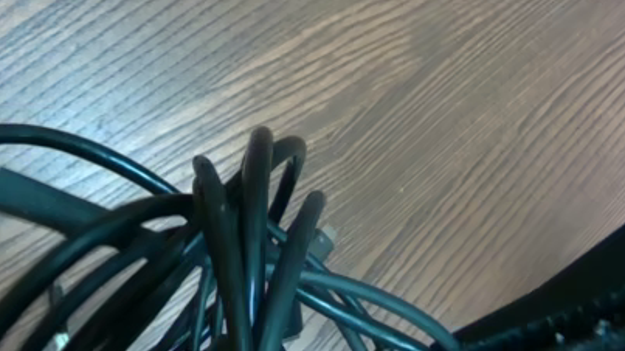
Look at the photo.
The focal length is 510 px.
### What's the depth of point column 160, row 142 in this frame?
A) 59.8 centimeters B) 31.8 centimeters C) 112.3 centimeters D) 16.9 centimeters
B)

### the depth at point column 555, row 334?
A) 13.3 centimeters B) 26.1 centimeters C) 3.4 centimeters D) 6.7 centimeters
A)

### By what amount is point column 542, row 83 deeper than point column 113, row 95?
A) 11.3 centimeters B) 28.4 centimeters C) 17.9 centimeters
C)

### What's the depth of point column 524, row 238 in this frame?
A) 45.6 centimeters B) 31.3 centimeters C) 66.6 centimeters
A)

### From where this photo was taken, how far away is point column 405, row 297?
A) 39.3 centimeters B) 76.2 centimeters
A)

### Depth reading at point column 137, row 30?
A) 45.5 centimeters B) 31.9 centimeters
B)

